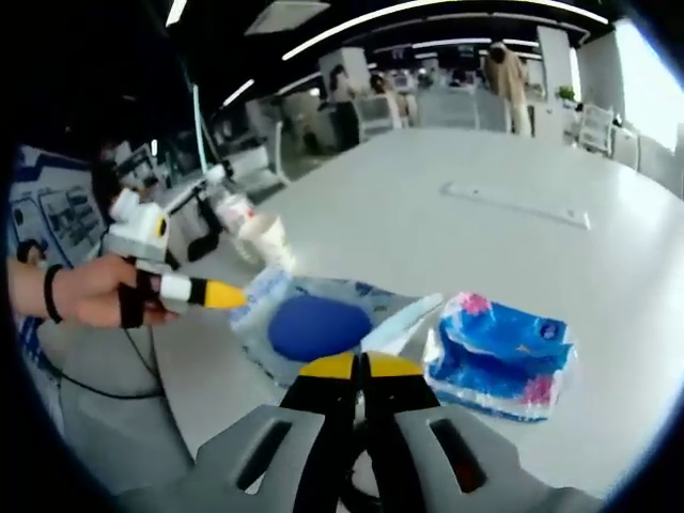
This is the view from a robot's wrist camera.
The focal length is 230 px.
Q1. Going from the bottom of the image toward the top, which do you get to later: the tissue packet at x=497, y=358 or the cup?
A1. the cup

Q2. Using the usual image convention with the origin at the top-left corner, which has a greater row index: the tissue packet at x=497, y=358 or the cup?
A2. the tissue packet

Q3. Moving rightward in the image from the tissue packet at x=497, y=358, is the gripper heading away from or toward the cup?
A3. away from

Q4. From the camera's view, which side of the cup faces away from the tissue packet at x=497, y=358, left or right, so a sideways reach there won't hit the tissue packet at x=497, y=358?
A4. left

